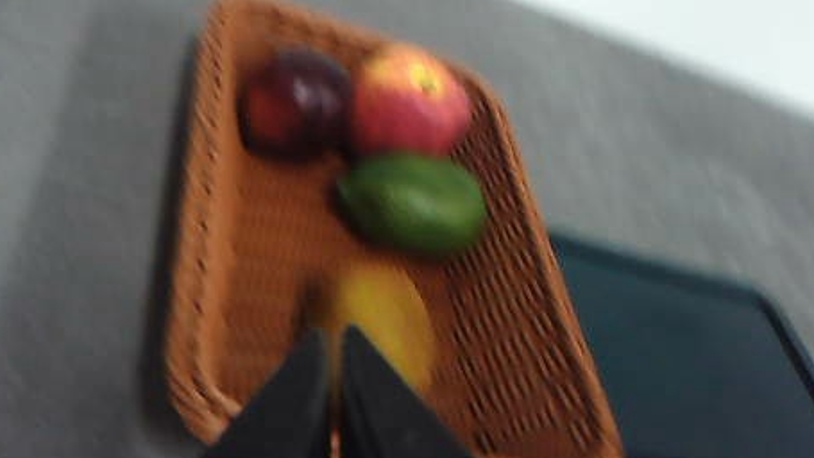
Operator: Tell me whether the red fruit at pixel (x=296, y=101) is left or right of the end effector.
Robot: Left.
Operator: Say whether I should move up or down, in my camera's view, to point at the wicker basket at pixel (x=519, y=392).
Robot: Down.
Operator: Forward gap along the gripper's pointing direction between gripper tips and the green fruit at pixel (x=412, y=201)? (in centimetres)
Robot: 27.6 centimetres.
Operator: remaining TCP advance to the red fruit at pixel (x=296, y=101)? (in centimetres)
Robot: 30.0 centimetres.
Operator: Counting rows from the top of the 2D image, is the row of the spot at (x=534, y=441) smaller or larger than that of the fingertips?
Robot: Larger.
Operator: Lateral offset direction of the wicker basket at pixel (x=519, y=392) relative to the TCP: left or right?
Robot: Right.
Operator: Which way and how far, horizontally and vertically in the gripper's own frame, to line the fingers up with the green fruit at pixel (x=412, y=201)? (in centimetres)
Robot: 3.8 centimetres to the right, 9.6 centimetres down.
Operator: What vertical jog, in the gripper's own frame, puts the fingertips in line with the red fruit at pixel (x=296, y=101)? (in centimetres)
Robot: 4.9 centimetres down.
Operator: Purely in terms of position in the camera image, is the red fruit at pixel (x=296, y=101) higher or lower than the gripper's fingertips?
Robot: Higher.
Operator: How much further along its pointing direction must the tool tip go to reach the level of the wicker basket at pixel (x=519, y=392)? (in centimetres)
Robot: 21.4 centimetres.
